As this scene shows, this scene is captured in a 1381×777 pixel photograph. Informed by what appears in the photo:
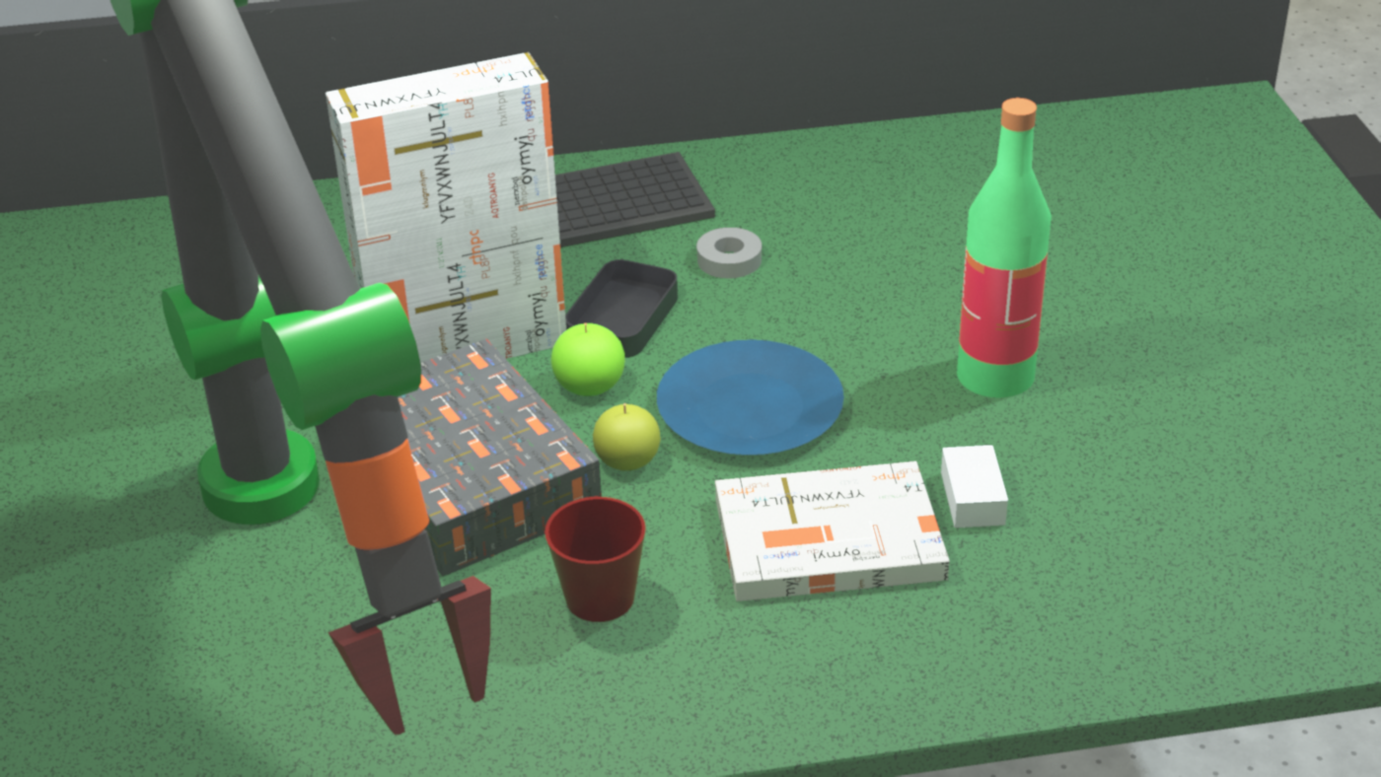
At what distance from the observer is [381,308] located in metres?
1.412

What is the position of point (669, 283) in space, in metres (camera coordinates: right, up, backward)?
(-0.022, 0.110, -2.099)

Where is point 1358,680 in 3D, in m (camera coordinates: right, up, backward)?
(0.547, -0.239, -1.641)

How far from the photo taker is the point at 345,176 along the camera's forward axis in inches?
72.69

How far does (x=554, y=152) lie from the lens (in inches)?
91.62

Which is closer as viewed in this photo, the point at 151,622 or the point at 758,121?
the point at 151,622

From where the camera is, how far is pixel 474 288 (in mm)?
1953

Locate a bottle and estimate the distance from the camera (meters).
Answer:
[1005,266], 1.856 meters

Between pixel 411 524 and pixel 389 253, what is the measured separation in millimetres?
506

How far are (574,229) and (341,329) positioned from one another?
798 millimetres

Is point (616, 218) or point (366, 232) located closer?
point (366, 232)

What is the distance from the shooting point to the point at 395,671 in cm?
167.5

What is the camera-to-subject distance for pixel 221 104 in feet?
4.727

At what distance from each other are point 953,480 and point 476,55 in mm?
785

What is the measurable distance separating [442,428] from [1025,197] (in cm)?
57.2

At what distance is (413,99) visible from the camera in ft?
5.995

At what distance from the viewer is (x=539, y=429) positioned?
182.8 centimetres

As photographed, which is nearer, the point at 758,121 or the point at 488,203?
the point at 488,203
